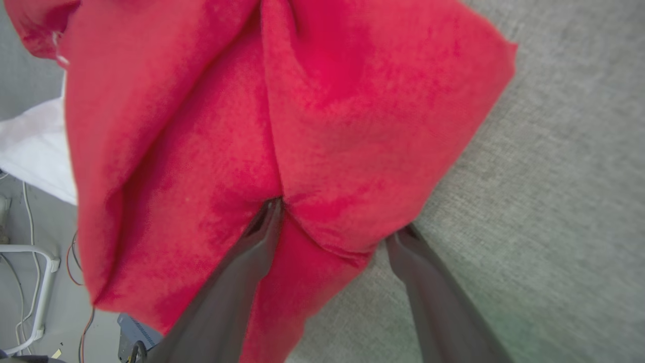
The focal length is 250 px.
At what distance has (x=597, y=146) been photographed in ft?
0.23

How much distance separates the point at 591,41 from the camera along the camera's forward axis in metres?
0.07
